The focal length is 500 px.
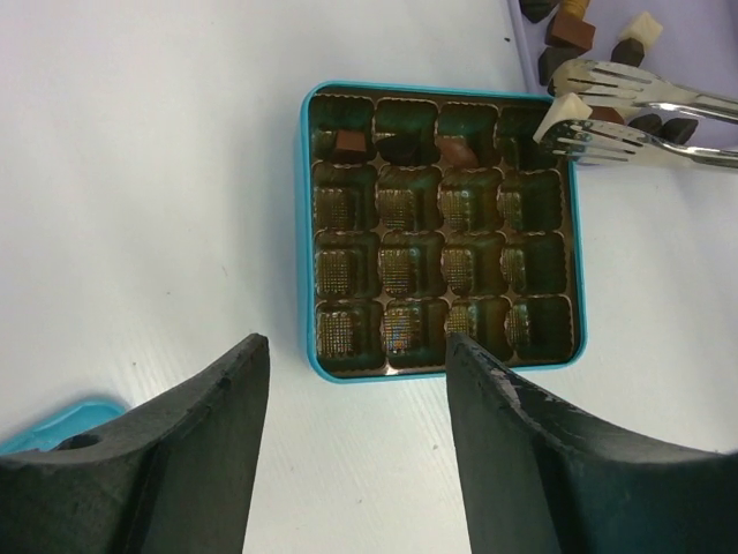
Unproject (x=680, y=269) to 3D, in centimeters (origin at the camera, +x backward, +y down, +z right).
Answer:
(-41.6, -0.6, 26.0)

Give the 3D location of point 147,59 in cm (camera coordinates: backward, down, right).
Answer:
(-33.4, -14.7, -15.0)

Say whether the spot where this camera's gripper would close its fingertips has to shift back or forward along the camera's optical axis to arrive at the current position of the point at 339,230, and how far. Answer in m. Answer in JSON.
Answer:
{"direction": "forward", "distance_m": 0.166}

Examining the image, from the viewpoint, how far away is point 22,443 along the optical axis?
0.974 ft

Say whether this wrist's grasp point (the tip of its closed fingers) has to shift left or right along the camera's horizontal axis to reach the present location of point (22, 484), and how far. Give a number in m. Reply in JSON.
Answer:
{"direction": "left", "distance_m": 0.027}

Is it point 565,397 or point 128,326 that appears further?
point 565,397

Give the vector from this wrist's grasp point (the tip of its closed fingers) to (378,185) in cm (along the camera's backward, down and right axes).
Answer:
(-17.0, -7.8, 1.0)

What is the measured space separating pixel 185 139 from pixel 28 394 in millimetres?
189

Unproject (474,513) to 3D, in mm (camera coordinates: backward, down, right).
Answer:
(-111, 53, 23)

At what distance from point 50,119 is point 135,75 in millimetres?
61

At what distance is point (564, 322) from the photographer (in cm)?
33.3

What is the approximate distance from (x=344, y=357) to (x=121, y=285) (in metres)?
0.151

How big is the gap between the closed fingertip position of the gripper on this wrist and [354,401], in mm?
209

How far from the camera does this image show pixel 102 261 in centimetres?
31.7

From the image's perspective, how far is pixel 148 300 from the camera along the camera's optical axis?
0.321 meters

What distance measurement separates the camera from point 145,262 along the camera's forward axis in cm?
32.3

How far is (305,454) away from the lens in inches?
13.22

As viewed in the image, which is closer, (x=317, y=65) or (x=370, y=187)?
(x=370, y=187)

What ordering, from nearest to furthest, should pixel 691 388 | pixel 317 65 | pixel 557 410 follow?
pixel 557 410 < pixel 317 65 < pixel 691 388

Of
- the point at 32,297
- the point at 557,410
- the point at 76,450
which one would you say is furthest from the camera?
the point at 32,297

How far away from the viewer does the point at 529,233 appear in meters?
0.345

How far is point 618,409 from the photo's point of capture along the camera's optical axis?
39.2 cm

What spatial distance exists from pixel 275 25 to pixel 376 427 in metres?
0.294

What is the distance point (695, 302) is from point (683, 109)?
0.194 m

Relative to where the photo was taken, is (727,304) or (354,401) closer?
(354,401)

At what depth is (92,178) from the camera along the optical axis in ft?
1.048

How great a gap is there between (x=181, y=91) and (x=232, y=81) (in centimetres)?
3.5
